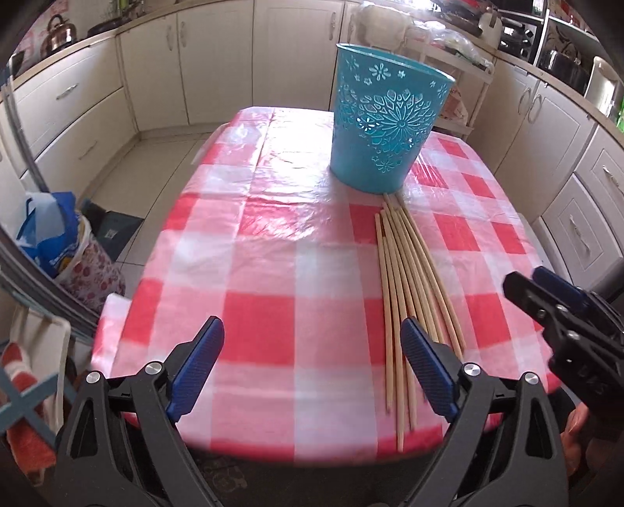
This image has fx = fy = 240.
Prompt: How much farther off is pixel <219, 85> than the teal bucket at <384, 125>? Answer in a sentence.
Response: Seen from the camera, pixel <219, 85> lies further off than the teal bucket at <384, 125> by about 0.695m.

Prompt: depth of pixel <185, 140>
Answer in a sentence.
Response: The camera sees pixel <185, 140> at a depth of 1.087m.

Prompt: Could you estimate how far pixel <175, 89> is from the camera? Answer in a sentence.
Response: From the viewpoint of this photo, pixel <175, 89> is 0.872m away.

